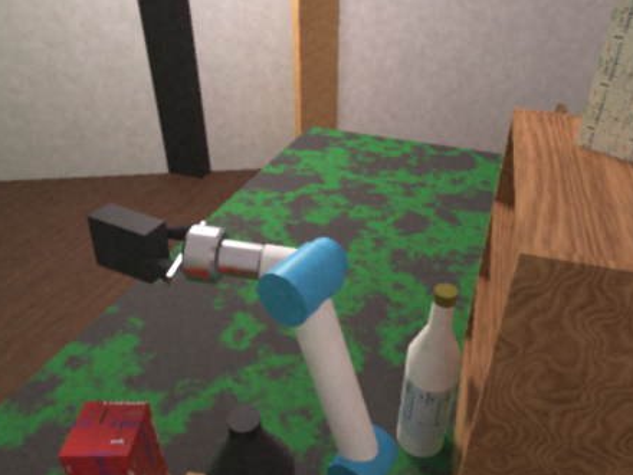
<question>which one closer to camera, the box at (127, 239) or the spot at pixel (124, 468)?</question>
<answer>the spot at pixel (124, 468)</answer>
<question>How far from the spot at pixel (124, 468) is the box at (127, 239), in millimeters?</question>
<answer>275 mm</answer>
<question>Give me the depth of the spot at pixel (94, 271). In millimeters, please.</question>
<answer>2492 mm</answer>
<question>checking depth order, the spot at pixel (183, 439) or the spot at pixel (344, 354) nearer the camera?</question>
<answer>the spot at pixel (344, 354)</answer>
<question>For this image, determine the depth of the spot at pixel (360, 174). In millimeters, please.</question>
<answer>1627 mm</answer>
